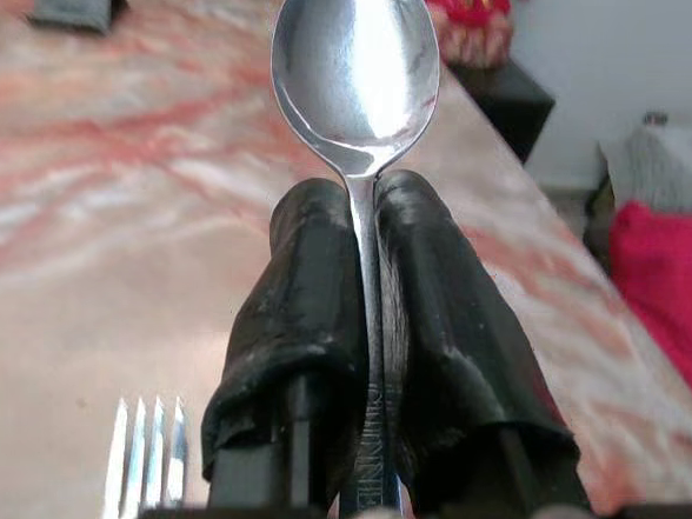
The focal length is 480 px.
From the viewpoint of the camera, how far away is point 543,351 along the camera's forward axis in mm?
231

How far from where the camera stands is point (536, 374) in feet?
0.23

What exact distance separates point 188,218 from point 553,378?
20.1 centimetres

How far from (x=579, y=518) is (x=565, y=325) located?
209 millimetres

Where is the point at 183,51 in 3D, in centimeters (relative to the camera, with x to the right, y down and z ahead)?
(-14.3, -18.2, 40.4)

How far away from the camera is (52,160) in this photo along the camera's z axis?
0.27 m

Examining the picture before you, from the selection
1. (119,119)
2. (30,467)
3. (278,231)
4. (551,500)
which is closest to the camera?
(551,500)

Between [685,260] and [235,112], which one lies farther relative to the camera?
[685,260]

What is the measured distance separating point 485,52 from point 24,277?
985 millimetres

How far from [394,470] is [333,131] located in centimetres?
7.3

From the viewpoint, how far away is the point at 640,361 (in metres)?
0.24

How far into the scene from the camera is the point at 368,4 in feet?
0.36

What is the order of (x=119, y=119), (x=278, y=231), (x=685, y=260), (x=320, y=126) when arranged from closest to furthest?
(x=278, y=231)
(x=320, y=126)
(x=119, y=119)
(x=685, y=260)

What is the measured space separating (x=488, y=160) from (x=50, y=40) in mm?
367

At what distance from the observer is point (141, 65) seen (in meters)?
0.37

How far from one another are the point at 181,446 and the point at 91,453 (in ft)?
0.10

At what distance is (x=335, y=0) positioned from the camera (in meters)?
0.11

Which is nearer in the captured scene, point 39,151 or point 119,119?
point 39,151

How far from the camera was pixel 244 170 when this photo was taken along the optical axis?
29.3 cm

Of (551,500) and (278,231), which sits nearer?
(551,500)

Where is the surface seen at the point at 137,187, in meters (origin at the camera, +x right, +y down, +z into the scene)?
(-0.119, -0.041, 0.264)

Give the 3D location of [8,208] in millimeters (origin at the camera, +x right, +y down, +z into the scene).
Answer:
(-171, -26, 235)

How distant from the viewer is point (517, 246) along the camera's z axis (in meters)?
0.29
